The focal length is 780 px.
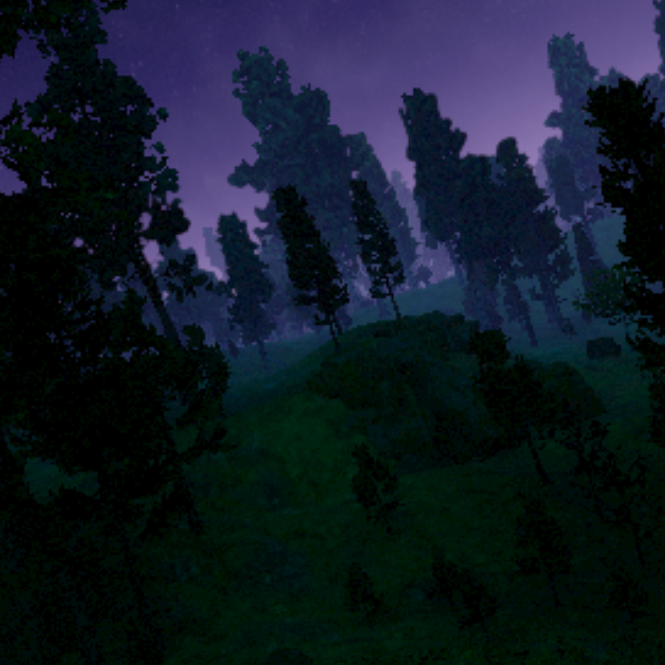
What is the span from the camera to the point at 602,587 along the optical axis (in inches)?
1588

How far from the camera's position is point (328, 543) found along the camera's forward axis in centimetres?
5024

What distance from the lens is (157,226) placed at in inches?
3080

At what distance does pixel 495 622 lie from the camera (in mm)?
39369

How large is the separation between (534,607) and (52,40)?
223ft

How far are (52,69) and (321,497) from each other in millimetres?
51559

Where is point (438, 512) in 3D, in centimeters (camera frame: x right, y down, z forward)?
(731, 1213, 5191)

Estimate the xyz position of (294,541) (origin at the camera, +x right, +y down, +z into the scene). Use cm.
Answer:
(-225, 1369, 5112)

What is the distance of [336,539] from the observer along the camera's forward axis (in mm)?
50577

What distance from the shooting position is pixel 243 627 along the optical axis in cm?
4211

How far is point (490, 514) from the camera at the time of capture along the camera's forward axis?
50479 millimetres

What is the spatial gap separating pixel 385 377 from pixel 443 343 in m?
16.2

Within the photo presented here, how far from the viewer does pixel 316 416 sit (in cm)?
6511

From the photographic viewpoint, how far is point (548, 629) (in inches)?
1468

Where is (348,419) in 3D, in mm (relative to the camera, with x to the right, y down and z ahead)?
(1566, 7275, 64531)
